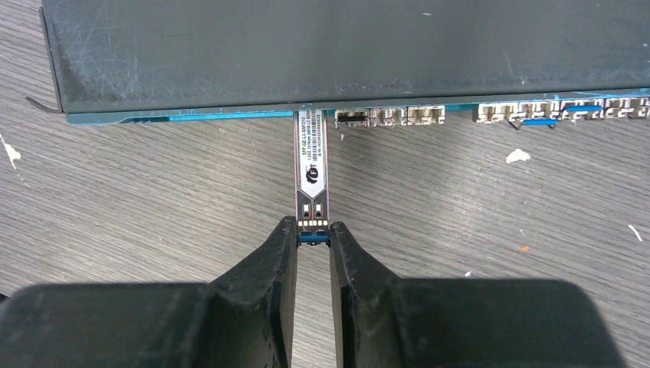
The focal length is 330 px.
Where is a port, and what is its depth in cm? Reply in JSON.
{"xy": [425, 115], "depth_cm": 12.7}
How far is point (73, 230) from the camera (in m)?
0.200
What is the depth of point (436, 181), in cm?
16.3
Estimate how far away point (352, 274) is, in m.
0.085
